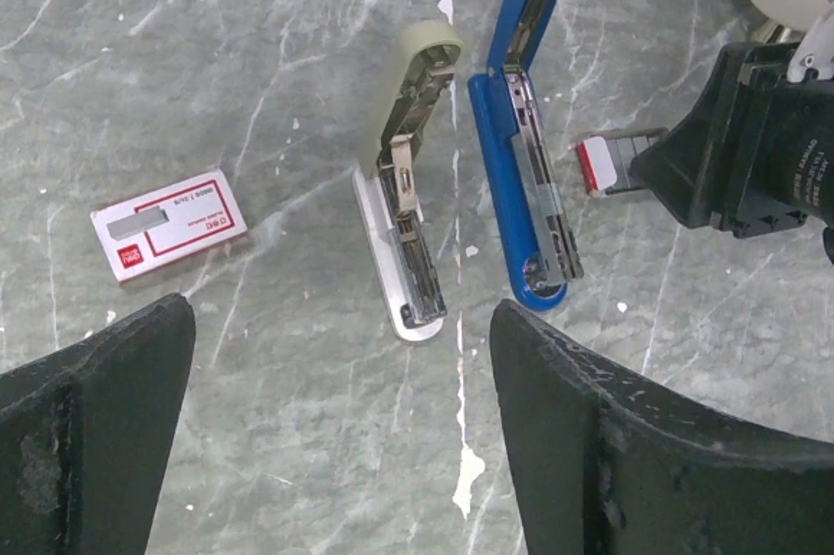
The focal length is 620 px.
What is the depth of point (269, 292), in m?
0.336
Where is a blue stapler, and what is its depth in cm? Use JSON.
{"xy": [538, 236], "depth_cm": 36.9}
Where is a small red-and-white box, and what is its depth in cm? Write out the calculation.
Location: (177, 219)
Opposite edges: (104, 248), (234, 197)
Apparent span = √((234 − 104)² + (248 − 197)²) = 140 px
Real span ≈ 6.8 cm
Distance = focal length × real span ÷ apparent span = 620 × 6.8 ÷ 140 = 30.1 cm
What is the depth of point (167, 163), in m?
0.333
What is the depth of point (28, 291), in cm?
30.1
